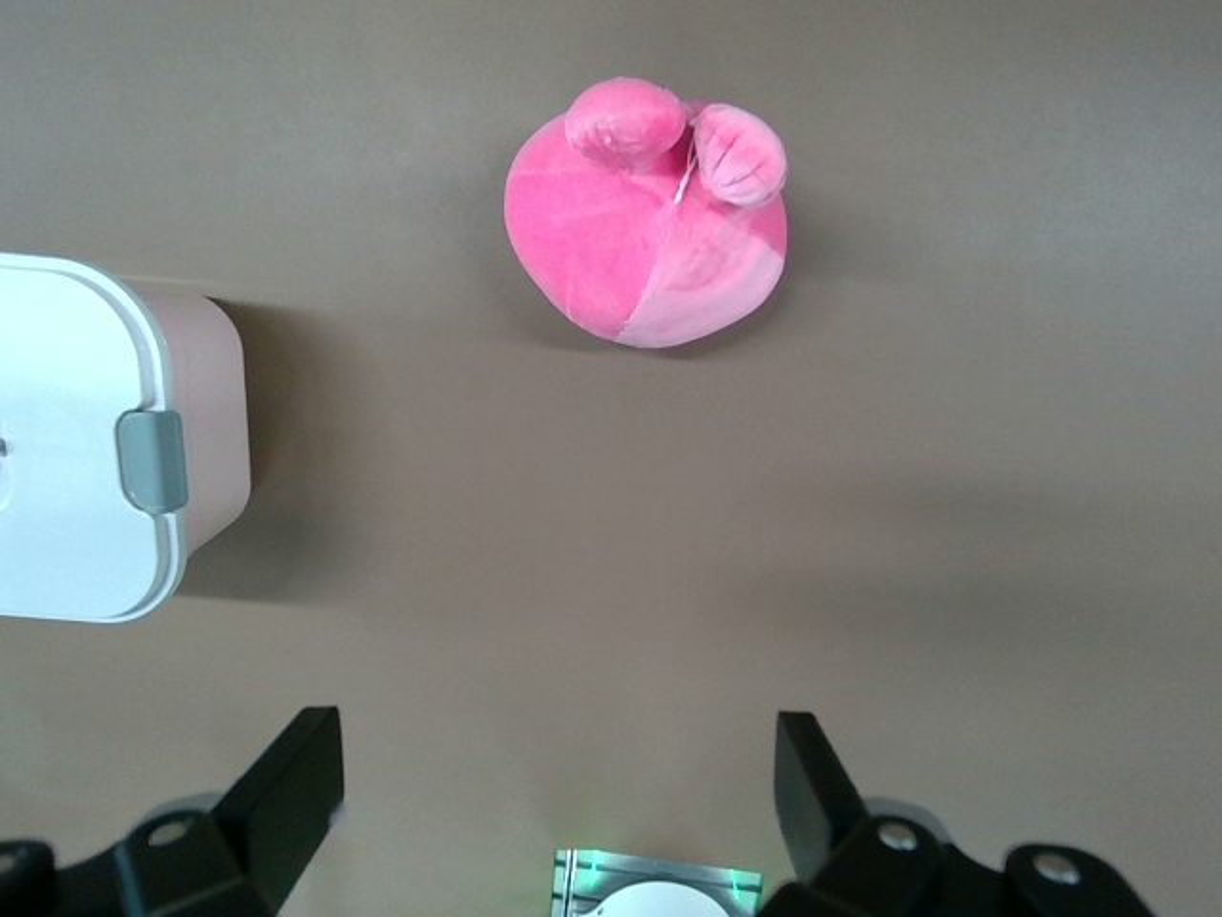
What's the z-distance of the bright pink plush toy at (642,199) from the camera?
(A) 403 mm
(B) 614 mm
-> (A)
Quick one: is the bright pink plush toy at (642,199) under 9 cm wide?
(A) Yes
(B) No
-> (B)
